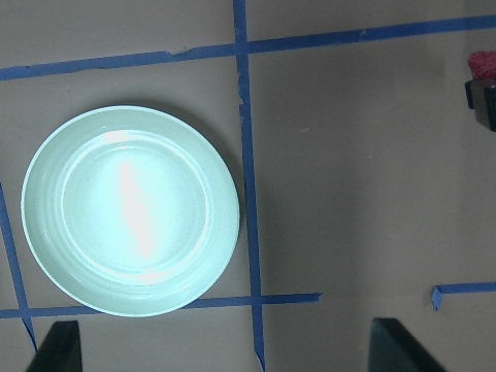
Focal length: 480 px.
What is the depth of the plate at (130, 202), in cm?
43.6
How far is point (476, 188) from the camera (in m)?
0.43
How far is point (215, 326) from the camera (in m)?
0.49
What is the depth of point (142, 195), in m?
0.44
